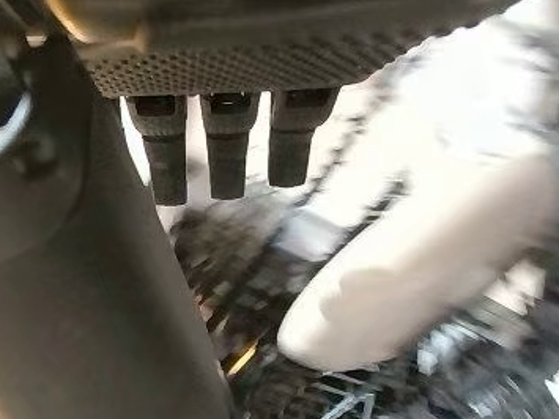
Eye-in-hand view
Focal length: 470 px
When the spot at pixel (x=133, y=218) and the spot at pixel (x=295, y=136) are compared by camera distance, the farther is the spot at pixel (x=295, y=136).
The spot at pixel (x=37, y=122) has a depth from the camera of 5 centimetres.
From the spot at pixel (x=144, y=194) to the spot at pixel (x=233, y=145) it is 9 centimetres.
